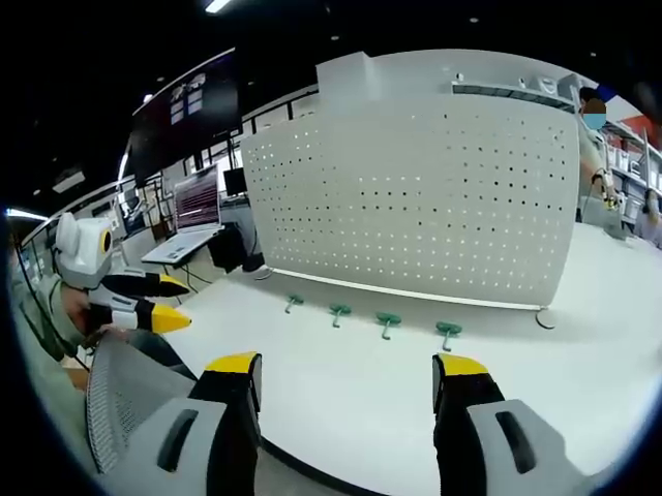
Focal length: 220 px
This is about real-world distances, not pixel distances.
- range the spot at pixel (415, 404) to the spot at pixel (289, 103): 4.485 meters
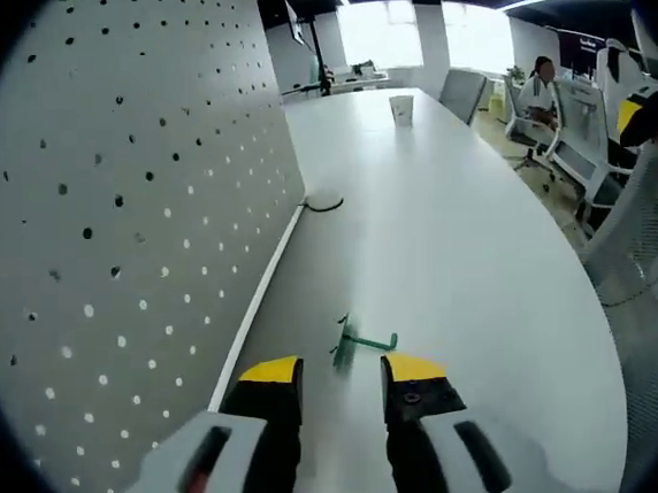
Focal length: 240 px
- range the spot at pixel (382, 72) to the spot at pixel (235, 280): 3.775 meters
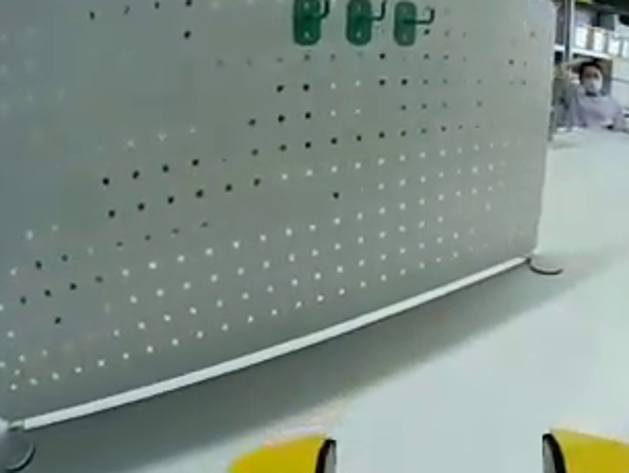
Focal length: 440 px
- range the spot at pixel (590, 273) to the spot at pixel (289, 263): 0.418 meters
